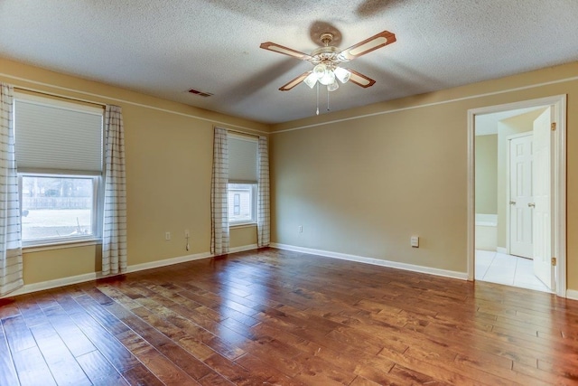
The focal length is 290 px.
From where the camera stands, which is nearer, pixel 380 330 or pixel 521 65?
pixel 380 330

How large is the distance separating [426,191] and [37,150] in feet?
15.9

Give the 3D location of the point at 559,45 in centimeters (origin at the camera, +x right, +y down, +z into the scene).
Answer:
(251, -137, 271)

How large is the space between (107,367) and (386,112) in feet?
14.3

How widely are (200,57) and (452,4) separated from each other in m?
2.27

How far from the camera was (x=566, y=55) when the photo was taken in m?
2.92

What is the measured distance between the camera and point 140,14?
2.29 m

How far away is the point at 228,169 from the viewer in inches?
206

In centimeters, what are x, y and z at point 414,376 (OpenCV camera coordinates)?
(76, 111, 177)

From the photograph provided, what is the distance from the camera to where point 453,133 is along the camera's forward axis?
3840 mm

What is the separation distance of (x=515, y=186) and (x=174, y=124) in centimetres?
602

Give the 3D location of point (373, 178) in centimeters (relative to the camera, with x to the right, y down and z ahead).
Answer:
(132, -23, 459)

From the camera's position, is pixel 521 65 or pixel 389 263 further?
pixel 389 263

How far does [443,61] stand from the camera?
3053mm

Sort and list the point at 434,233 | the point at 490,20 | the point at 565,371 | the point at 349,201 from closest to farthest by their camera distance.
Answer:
the point at 565,371, the point at 490,20, the point at 434,233, the point at 349,201

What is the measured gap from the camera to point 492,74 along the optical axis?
339cm

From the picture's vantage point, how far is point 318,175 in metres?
5.27

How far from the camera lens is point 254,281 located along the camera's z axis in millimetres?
3646

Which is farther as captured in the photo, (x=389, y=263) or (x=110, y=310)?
(x=389, y=263)

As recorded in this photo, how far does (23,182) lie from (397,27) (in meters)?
4.14

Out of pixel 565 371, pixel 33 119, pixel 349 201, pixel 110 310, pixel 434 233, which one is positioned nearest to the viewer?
pixel 565 371

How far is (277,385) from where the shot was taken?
1689mm

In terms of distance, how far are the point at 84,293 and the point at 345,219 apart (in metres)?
3.67
